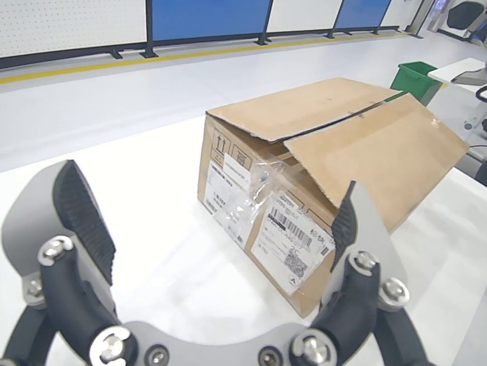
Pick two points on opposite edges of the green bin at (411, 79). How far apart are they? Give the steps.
Actual span ≈ 29.6 cm
Edges: (399, 70), (438, 90)
Span in the image = √((438 - 399)² + (90 - 70)²) = 44 px
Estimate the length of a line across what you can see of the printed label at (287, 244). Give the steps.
Actual span ≈ 7.5 cm
Edges: (262, 220), (314, 270)
Span in the image = √((314 - 262)² + (270 - 220)²) = 72 px
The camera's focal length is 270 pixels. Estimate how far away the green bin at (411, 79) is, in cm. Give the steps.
Depth = focal length · actual span / span in the image = 270 · 29.6 / 44 = 181.6 cm
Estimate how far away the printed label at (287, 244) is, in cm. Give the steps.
Depth = focal length · actual span / span in the image = 270 · 7.5 / 72 = 28.1 cm
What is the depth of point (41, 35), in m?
1.893
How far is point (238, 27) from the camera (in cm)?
279.7
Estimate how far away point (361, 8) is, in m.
3.653
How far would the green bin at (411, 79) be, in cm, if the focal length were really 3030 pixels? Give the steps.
Depth = focal length · actual span / span in the image = 3030 · 29.6 / 44 = 2038.4 cm
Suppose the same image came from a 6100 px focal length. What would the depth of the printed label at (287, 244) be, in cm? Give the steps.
Depth = focal length · actual span / span in the image = 6100 · 7.5 / 72 = 635.4 cm
